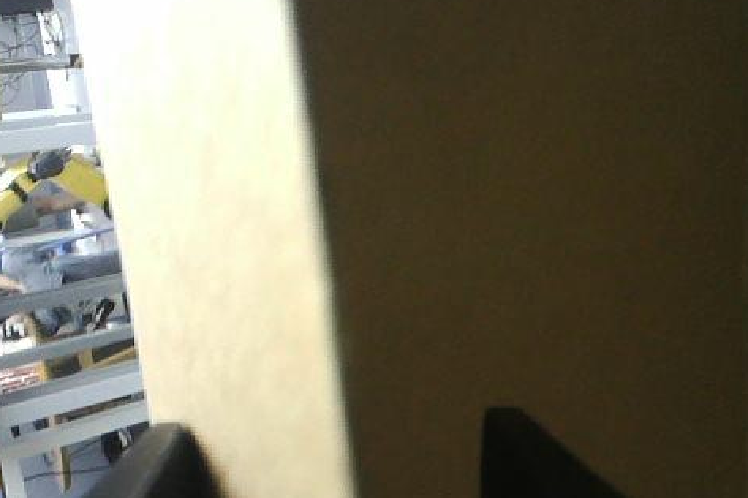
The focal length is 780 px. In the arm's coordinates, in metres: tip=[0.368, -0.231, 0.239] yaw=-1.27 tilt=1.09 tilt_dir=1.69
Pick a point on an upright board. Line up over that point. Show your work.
Upright board: at (211, 241)
Where the gripper would land: (341, 471)
Error right in the image ≈ 0.000 m
Error up in the image ≈ 0.038 m
Image right, in the arm's axes = (cos(yaw), sin(yaw)) = (cos(-1.27), sin(-1.27)) = (0.296, -0.955)
Image up, in the arm's axes = (-sin(yaw), cos(yaw)) = (0.955, 0.296)
Move = error right × image right + error up × image up = 0.000 × (0.296, -0.955) + 0.038 × (0.955, 0.296) = (0.036, 0.011) m
Target = tip + move = (0.368, -0.231) + (0.036, 0.011) = (0.404, -0.220) m
Distance to move = √(0.036² + 0.011²) = 0.038 m
Already lined up (within 0.02 m)? 0.038 ≥ 0.02, so no
